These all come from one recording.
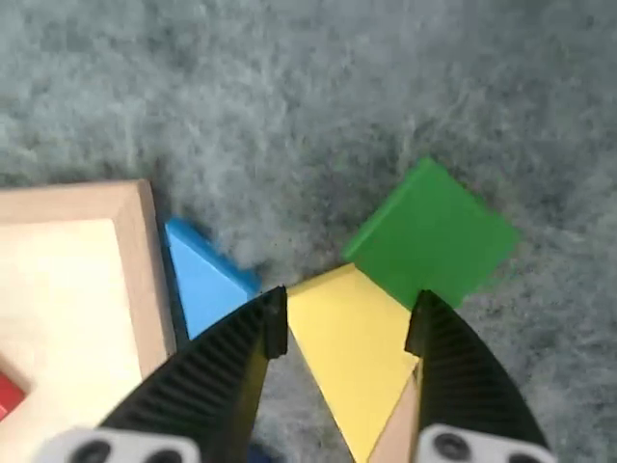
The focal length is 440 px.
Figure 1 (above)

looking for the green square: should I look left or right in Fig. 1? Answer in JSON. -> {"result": "right"}
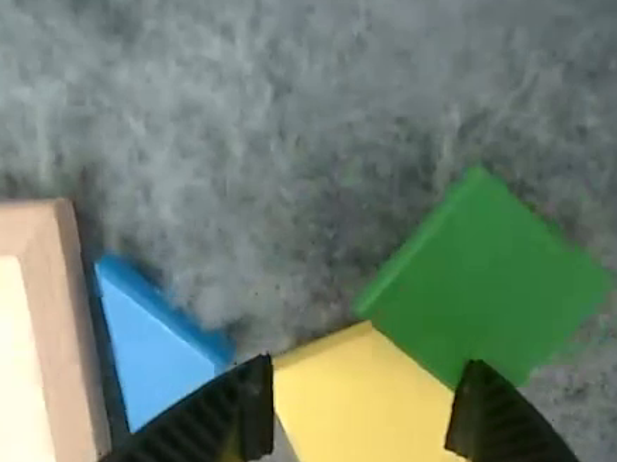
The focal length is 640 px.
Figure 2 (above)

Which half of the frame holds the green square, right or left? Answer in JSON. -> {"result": "right"}
